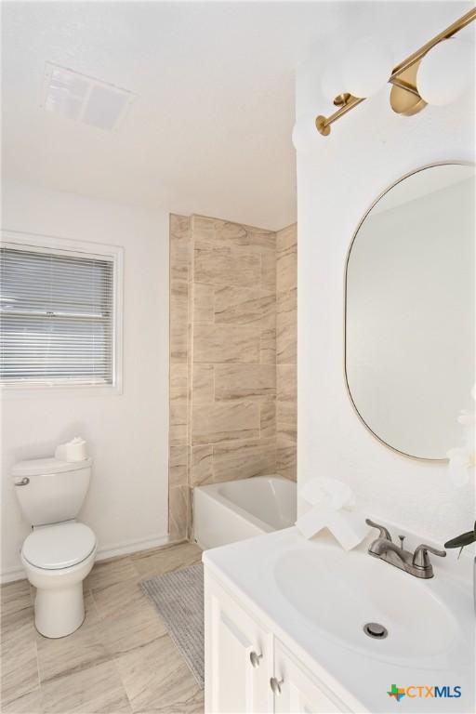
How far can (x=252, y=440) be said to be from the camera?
3.38 metres

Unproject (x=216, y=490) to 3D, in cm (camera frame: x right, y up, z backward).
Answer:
(-16, -97, -303)

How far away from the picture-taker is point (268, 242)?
3498 mm

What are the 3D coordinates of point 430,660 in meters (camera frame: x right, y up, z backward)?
(0.38, -0.59, -0.82)

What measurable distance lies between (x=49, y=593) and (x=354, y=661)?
185 centimetres

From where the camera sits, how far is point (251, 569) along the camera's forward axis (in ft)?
3.78

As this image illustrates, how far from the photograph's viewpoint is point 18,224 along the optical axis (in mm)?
2631

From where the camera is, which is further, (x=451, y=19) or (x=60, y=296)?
(x=60, y=296)

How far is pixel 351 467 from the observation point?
4.60ft

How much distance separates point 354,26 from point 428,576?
1654 mm

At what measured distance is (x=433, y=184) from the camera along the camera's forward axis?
3.81 ft

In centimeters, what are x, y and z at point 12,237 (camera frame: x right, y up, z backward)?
(-141, 75, -261)

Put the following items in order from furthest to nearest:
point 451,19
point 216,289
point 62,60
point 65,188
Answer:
point 216,289
point 65,188
point 62,60
point 451,19

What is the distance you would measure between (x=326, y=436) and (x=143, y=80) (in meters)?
1.54

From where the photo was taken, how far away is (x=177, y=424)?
10.4 ft

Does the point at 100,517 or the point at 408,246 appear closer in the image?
the point at 408,246

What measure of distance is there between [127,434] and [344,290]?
2.06m

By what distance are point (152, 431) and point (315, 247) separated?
1996 mm

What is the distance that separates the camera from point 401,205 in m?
1.26

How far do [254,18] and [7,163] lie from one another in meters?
1.70

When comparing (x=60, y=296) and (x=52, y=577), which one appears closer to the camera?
(x=52, y=577)

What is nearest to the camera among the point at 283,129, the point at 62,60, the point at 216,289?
the point at 62,60

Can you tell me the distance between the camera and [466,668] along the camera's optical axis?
2.58ft
